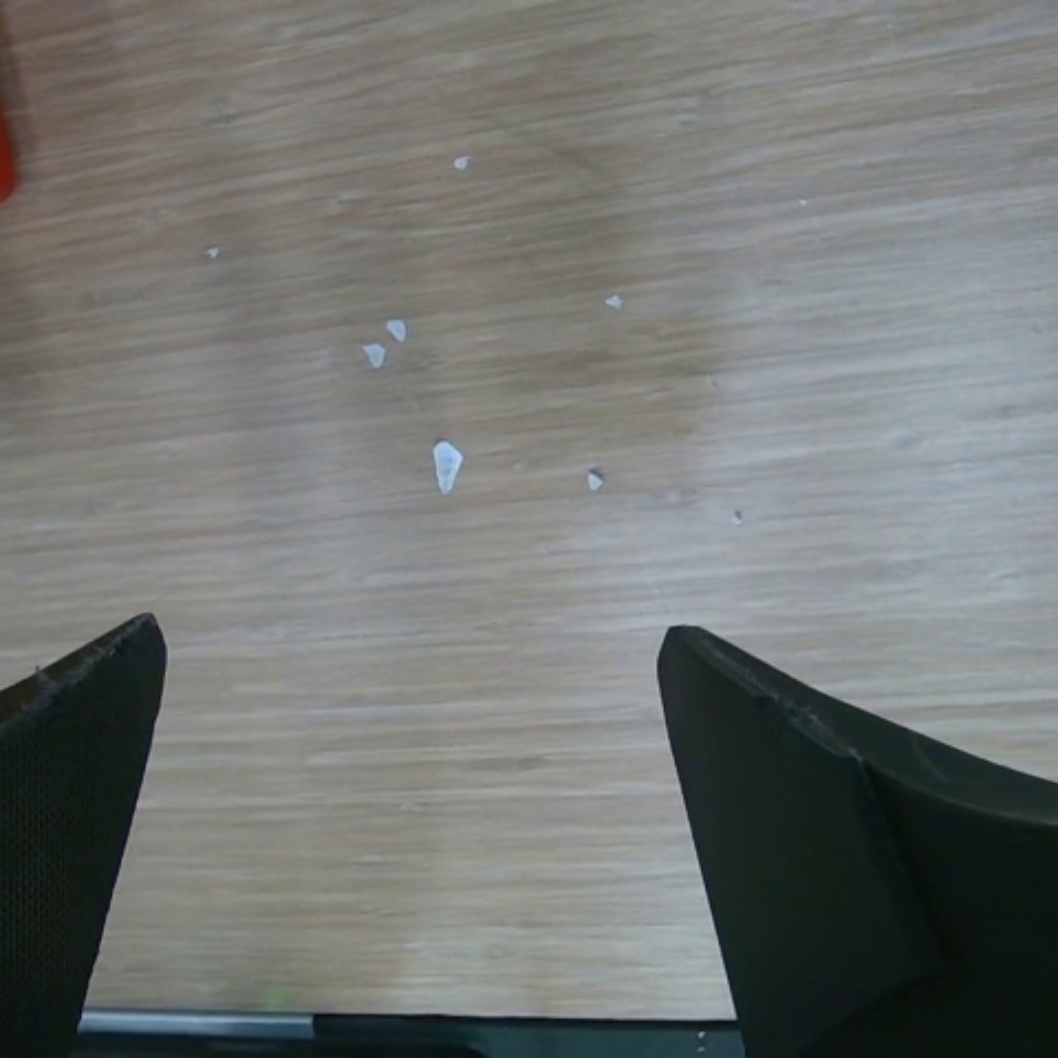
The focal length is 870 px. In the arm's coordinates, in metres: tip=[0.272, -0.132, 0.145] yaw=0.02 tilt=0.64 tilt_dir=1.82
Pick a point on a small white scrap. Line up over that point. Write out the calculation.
Small white scrap: at (448, 457)
Spot straight below the gripper: (491, 486)
Error right in the picture ≈ -0.014 m
Error up in the picture ≈ 0.009 m
Picture right, in the arm's axes = (cos(yaw), sin(yaw)) = (cos(0.02), sin(0.02)) = (1.000, 0.020)
Picture up, in the arm's axes = (-sin(yaw), cos(yaw)) = (-0.020, 1.000)
Move = error right * picture right + error up * picture up = -0.014 * (1.000, 0.020) + 0.009 * (-0.020, 1.000) = (-0.014, 0.009) m
Target = tip + move = (0.272, -0.132) + (-0.014, 0.009) = (0.258, -0.123) m
Length of the move = sqrt((-0.014)^2 + 0.009^2) = 0.017 m
Lined up to begin with (within 0.02 m)? 0.017 < 0.02, so yes
